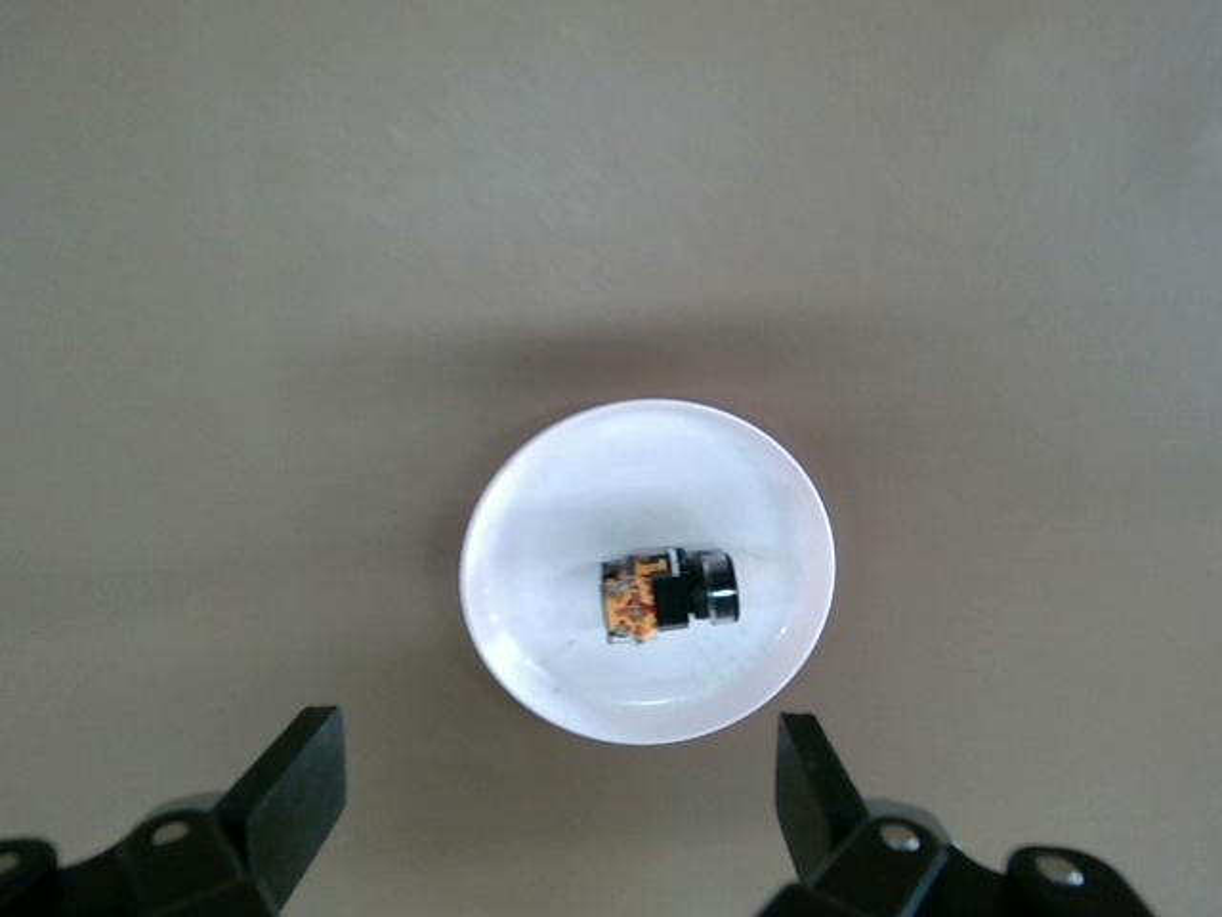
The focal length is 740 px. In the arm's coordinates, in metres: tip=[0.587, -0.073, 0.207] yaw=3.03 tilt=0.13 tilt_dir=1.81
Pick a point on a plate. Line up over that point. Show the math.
Plate: at (575, 497)
Spot straight below the gripper: (570, 483)
Error right in the image ≈ 0.002 m
Error up in the image ≈ -0.008 m
Image right, in the arm's axes = (cos(yaw), sin(yaw)) = (cos(3.03), sin(3.03)) = (-0.994, 0.111)
Image up, in the arm's axes = (-sin(yaw), cos(yaw)) = (-0.111, -0.994)
Move = error right × image right + error up × image up = 0.002 × (-0.994, 0.111) + (-0.008) × (-0.111, -0.994) = (-0.001, 0.008) m
Target = tip + move = (0.587, -0.073) + (-0.001, 0.008) = (0.586, -0.065) m
Distance to move = √((-0.001)² + 0.008²) = 0.008 m
Lined up before moving (within 0.02 m)? 0.008 < 0.02, so yes
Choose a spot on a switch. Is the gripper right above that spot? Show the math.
Switch: at (667, 595)
Spot straight below the gripper: (570, 483)
Error right in the image ≈ 0.045 m
Error up in the image ≈ -0.049 m
Image right, in the arm's axes = (cos(yaw), sin(yaw)) = (cos(3.03), sin(3.03)) = (-0.994, 0.111)
Image up, in the arm's axes = (-sin(yaw), cos(yaw)) = (-0.111, -0.994)
Move = error right × image right + error up × image up = 0.045 × (-0.994, 0.111) + (-0.049) × (-0.111, -0.994) = (-0.039, 0.054) m
Target = tip + move = (0.587, -0.073) + (-0.039, 0.054) = (0.548, -0.019) m
Distance to move = √((-0.039)² + 0.054²) = 0.067 m
Lined up (within 0.02 m)? 0.067 ≥ 0.02, so no
